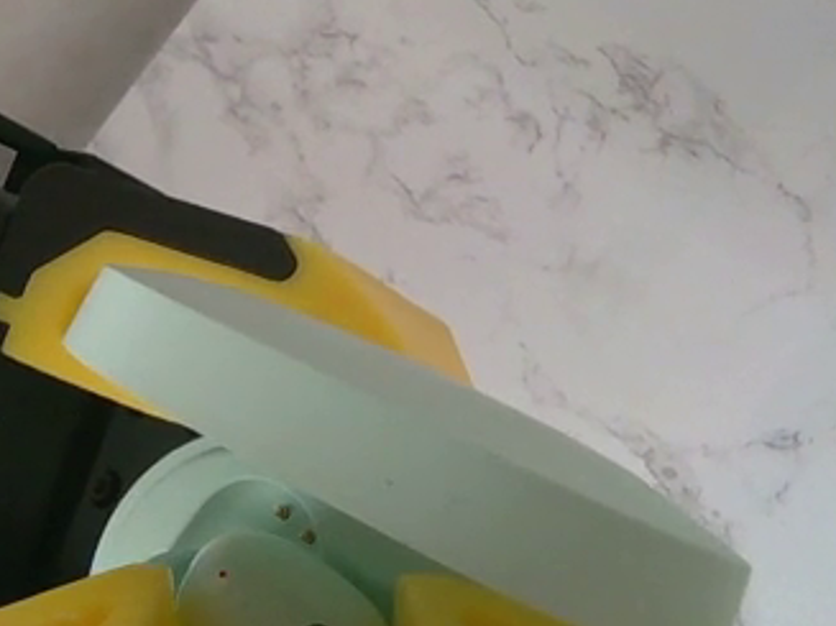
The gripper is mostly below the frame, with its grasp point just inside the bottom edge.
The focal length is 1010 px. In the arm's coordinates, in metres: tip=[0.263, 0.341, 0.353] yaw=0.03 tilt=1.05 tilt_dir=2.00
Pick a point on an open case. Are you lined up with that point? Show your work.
Open case: pixel (410, 453)
Going straight down, the gripper lands at: (285, 613)
Error right in the picture ≈ 0.025 m
Error up in the picture ≈ 0.006 m
Picture right, in the arm's axes = (cos(yaw), sin(yaw)) = (cos(0.03), sin(0.03)) = (1.000, 0.030)
Picture up, in the arm's axes = (-sin(yaw), cos(yaw)) = (-0.030, 1.000)
Move = error right × picture right + error up × picture up = 0.025 × (1.000, 0.030) + 0.006 × (-0.030, 1.000) = (0.025, 0.007) m
New position = tip + move = (0.263, 0.341) + (0.025, 0.007) = (0.288, 0.348) m
Distance to move = √(0.025² + 0.007²) = 0.026 m
Lined up (within 0.02 m)? 0.026 ≥ 0.02, so no
